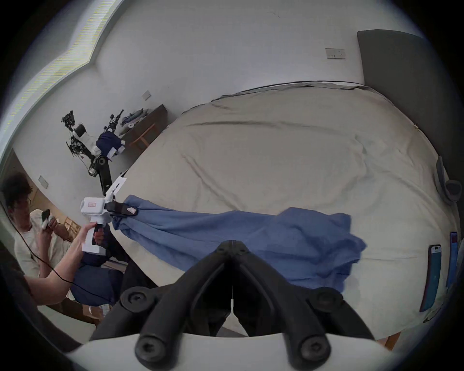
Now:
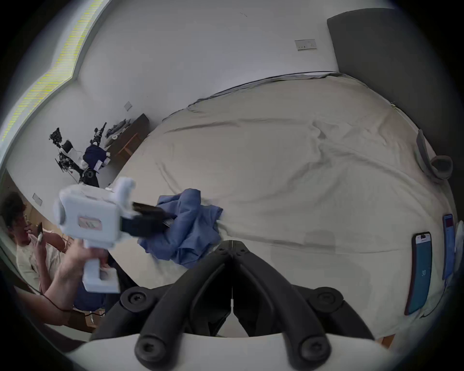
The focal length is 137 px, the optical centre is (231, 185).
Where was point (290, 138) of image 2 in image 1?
[335, 149]
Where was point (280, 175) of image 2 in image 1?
[332, 185]
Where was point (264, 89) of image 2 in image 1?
[296, 93]
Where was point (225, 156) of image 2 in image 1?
[271, 158]
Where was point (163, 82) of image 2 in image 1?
[187, 75]
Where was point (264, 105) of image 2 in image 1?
[301, 110]
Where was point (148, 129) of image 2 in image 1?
[166, 121]
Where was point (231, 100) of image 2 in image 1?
[262, 100]
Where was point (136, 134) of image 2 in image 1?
[153, 125]
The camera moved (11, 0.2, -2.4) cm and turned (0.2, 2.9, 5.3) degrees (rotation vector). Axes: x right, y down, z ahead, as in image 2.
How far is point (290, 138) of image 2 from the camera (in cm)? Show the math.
Same point in image 1: (335, 149)
Lens distortion: too large to triangulate
Estimated depth ≈ 36.3 cm
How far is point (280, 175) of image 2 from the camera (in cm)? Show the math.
Same point in image 1: (332, 185)
Lens distortion: too large to triangulate
Estimated depth ≈ 30.5 cm
